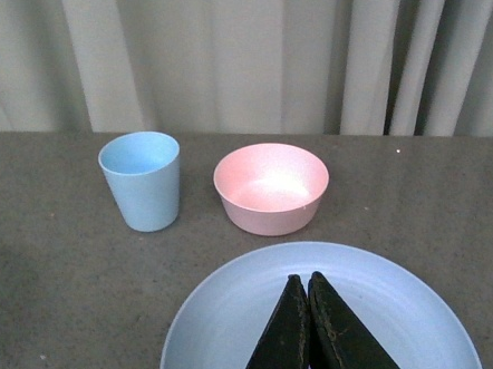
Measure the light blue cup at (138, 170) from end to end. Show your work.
True size ≈ 9.9 cm
Edge pixels: (138, 133), (138, 230)
Size in pixels = 230 − 133 = 97 px
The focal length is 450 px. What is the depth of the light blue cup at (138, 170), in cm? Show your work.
Distance = focal length × true size / size in pixels = 450 × 9.9 / 97 = 45.9 cm
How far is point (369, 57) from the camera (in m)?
0.535
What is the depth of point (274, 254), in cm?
38.9
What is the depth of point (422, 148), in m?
0.588
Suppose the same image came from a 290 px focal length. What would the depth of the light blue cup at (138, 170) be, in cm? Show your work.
Distance = focal length × true size / size in pixels = 290 × 9.9 / 97 = 29.6 cm
